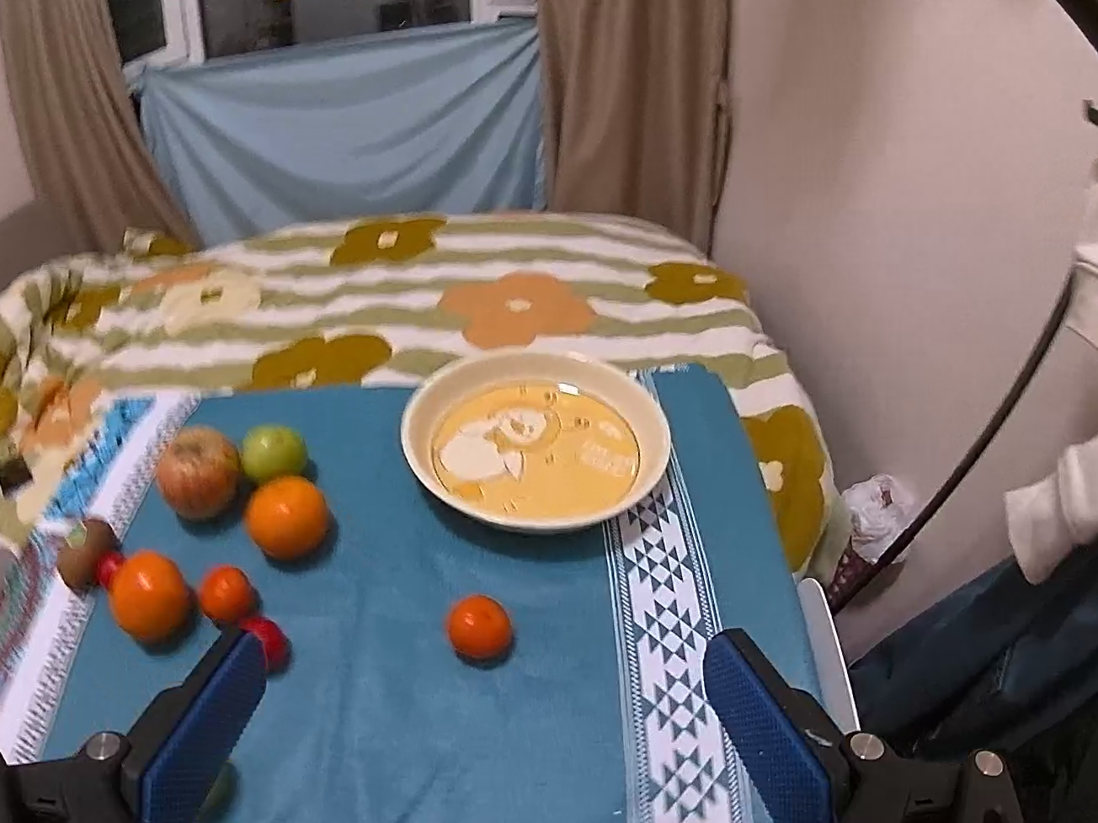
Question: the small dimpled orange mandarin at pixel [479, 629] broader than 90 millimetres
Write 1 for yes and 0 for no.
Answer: 0

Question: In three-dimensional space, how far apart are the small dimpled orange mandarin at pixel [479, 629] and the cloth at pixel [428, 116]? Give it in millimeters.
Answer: 1559

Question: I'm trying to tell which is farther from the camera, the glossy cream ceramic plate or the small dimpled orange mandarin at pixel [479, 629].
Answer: glossy cream ceramic plate

